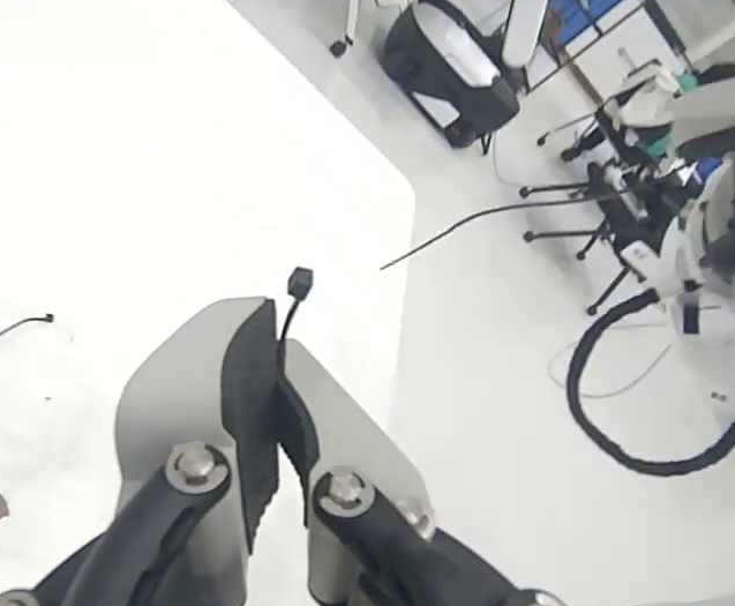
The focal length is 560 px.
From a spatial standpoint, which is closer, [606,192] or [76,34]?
[76,34]

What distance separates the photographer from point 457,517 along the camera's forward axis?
5.908ft

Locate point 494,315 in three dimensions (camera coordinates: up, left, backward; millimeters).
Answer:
(-62, -555, -2585)

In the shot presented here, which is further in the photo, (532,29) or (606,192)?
(606,192)

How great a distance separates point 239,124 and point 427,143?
2.383 meters

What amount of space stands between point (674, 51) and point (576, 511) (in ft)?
13.382

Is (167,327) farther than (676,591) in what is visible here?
No

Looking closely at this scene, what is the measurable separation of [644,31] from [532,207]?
2132 mm

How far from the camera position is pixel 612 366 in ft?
11.118

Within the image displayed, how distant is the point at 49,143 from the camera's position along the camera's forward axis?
0.350m

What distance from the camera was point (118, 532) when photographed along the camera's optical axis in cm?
7.0

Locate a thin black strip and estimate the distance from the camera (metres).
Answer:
[429,242], 2.443 metres

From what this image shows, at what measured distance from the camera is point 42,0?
15.99 inches

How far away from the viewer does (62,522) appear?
248 millimetres

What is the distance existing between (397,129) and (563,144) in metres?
2.026

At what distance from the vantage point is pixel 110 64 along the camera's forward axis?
1.416 feet

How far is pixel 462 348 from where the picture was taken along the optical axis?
2.286 m

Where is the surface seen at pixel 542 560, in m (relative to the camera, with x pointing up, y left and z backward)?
(-0.917, -0.621, -2.009)
